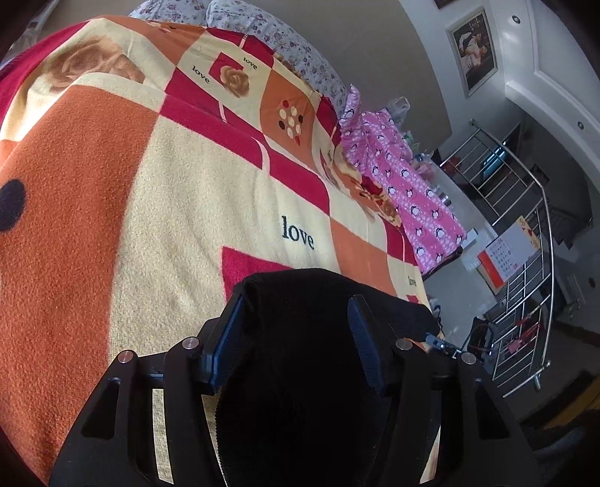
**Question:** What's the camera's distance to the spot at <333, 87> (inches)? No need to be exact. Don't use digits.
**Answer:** Thirty-five inches

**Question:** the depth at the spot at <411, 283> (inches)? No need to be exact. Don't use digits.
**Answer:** Twenty-four inches

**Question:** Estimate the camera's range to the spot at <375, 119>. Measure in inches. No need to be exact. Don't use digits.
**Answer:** Fifty-four inches

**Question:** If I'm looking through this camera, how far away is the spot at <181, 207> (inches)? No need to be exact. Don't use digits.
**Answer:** Six inches

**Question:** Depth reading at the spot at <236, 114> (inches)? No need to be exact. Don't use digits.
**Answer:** Seventeen inches

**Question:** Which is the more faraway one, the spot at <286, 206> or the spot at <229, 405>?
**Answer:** The spot at <286, 206>

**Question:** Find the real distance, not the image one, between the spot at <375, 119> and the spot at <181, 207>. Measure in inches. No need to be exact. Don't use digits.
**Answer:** Sixty-three inches

